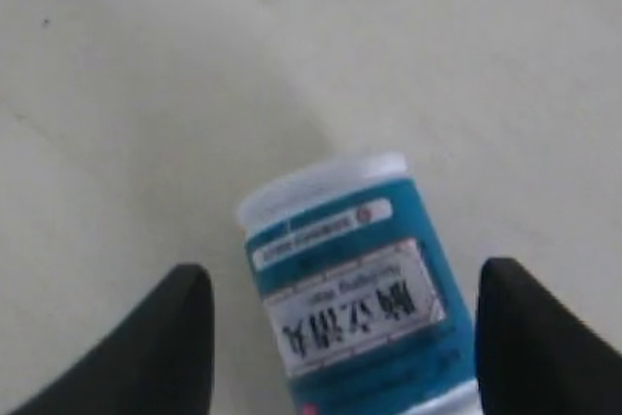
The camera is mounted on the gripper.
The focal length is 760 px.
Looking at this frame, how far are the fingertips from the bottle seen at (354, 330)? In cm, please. approximately 1.6 centimetres
